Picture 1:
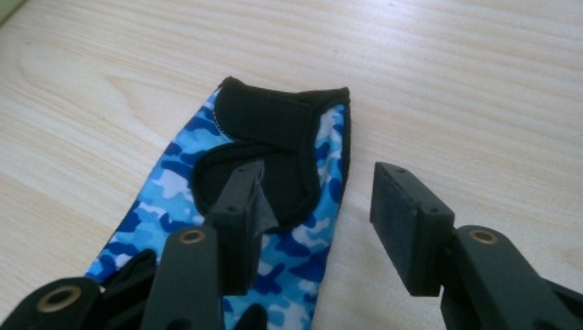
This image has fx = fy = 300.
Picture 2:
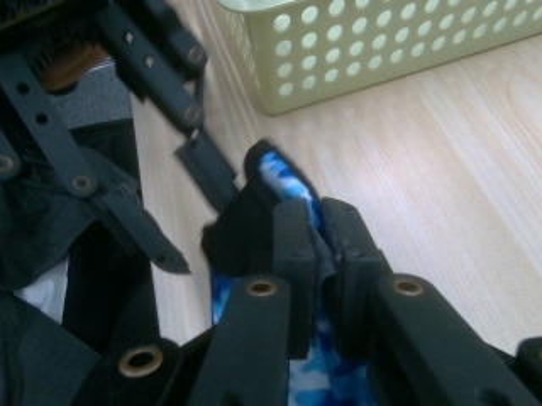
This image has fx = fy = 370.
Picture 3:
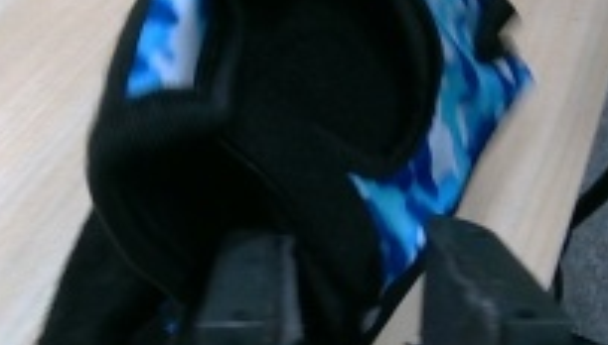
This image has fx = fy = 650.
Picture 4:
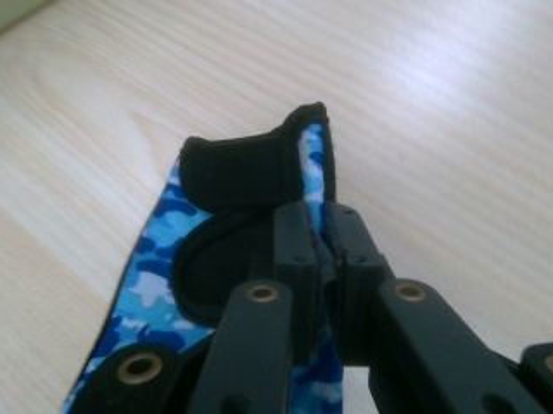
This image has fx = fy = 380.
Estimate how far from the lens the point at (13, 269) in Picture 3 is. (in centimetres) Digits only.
16.1
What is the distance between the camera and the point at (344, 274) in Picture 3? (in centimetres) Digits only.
10.7
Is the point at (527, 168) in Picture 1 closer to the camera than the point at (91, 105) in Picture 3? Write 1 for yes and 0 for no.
1
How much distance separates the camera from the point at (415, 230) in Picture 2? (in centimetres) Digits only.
19.9
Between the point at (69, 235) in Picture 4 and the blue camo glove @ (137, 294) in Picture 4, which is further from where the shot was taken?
point at (69, 235) in Picture 4
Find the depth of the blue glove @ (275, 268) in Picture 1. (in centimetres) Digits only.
11.0
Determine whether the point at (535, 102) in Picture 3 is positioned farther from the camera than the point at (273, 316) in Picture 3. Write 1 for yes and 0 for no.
1
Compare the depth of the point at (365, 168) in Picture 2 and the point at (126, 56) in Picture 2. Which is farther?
point at (365, 168) in Picture 2
